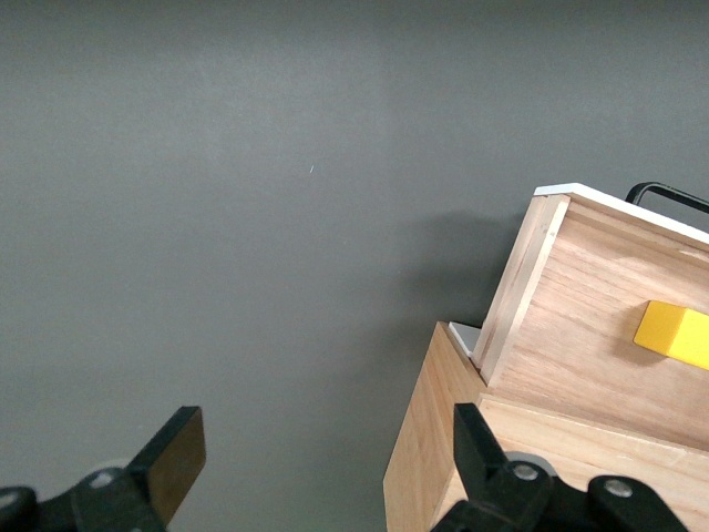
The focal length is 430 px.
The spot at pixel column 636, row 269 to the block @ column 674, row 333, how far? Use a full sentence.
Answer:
The estimated distance from the block @ column 674, row 333 to the spot at pixel column 636, row 269 is 71 millimeters.
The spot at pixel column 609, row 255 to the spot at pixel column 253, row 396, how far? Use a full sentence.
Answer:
The estimated distance from the spot at pixel column 253, row 396 to the spot at pixel column 609, row 255 is 475 millimeters.
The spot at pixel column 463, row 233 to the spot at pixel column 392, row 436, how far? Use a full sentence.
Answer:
The estimated distance from the spot at pixel column 392, row 436 to the spot at pixel column 463, row 233 is 303 millimeters.
